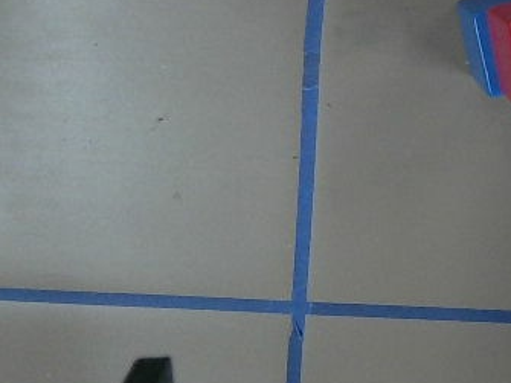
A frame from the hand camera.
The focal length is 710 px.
Prompt: Is the gripper to the left of the blue block in the image? Reply YES or NO.
Response: YES

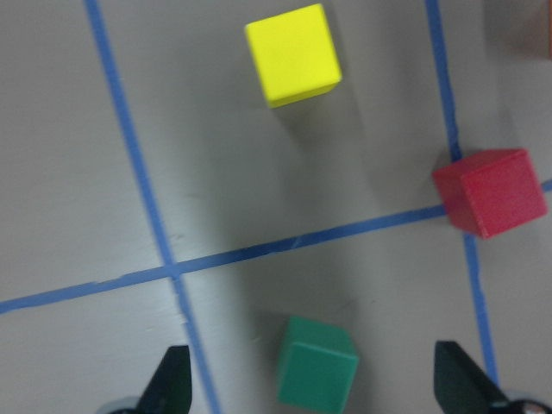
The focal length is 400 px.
Prompt: Is the gripper to the left of the red block in the image? Reply YES or NO.
Response: YES

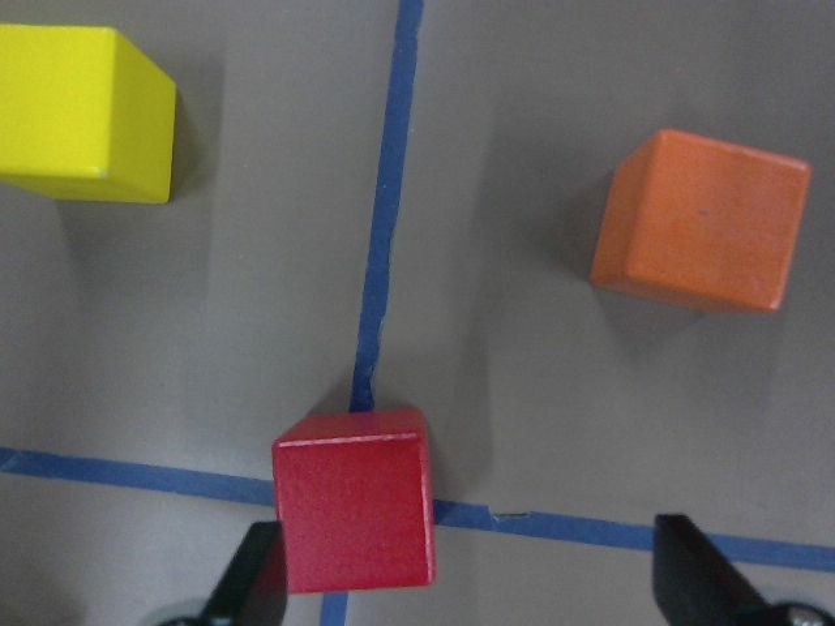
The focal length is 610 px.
Prompt: Is the gripper to the left of the red block seen at <352, 470> in the image? Reply YES or NO.
Response: NO

